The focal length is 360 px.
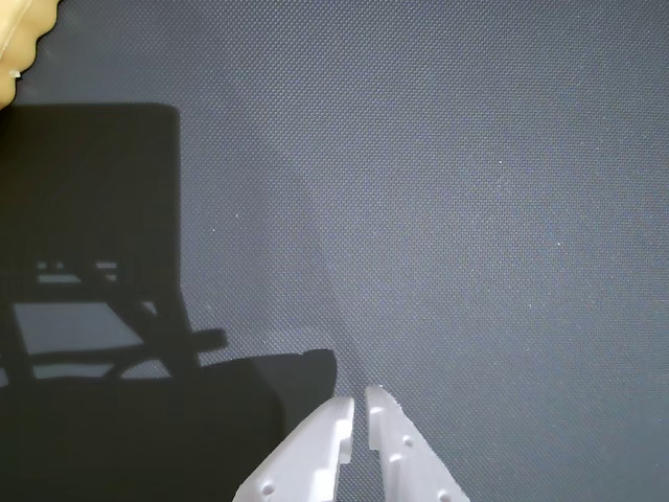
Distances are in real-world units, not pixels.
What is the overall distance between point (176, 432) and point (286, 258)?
0.069m

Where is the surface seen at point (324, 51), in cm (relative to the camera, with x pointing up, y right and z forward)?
(7.3, 0.6, 12.0)

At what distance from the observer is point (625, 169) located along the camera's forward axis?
0.407 feet

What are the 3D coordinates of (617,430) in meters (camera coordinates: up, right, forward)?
(-0.056, 0.111, 0.128)

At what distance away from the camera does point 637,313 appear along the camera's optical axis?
126 mm

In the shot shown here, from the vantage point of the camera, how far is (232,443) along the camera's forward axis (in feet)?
0.403

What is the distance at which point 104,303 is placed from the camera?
12.0 centimetres

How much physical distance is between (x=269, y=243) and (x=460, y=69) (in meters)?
0.086

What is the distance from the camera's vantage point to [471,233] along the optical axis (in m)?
0.123

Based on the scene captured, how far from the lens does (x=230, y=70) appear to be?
0.118m

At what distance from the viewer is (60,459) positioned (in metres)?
0.121

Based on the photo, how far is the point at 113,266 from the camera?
11.9 cm

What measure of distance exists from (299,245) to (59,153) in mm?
83

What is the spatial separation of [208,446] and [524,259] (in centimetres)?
12.4

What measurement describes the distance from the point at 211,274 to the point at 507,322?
10.2 cm

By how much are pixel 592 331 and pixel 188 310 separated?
0.138m

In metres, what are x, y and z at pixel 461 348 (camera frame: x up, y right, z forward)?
(-0.025, 0.053, 0.124)

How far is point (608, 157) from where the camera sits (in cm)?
12.4
